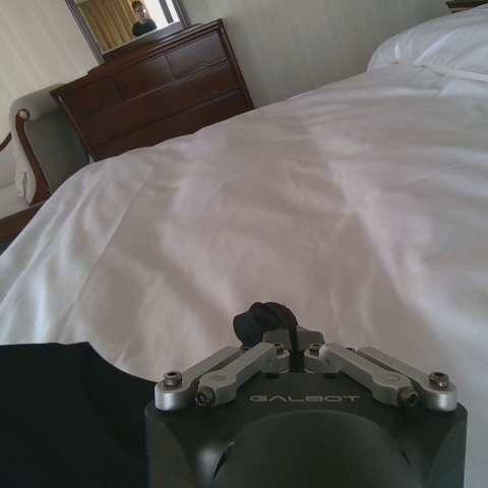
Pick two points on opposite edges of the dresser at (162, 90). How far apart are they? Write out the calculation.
Physical span ≈ 113.5 cm
Edges: (73, 124), (236, 63)
Apparent span = sqrt((236 - 73)^2 + (124 - 63)^2) = 174 px
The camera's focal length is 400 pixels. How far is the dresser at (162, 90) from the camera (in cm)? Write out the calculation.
Depth = focal length * physical span / apparent span = 400 * 113.5 / 174 = 260.9 cm
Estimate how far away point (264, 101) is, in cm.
303.5
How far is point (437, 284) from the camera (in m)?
0.346
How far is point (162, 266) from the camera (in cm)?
54.3
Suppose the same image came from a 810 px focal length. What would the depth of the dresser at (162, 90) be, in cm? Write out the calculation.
Depth = focal length * physical span / apparent span = 810 * 113.5 / 174 = 528.4 cm
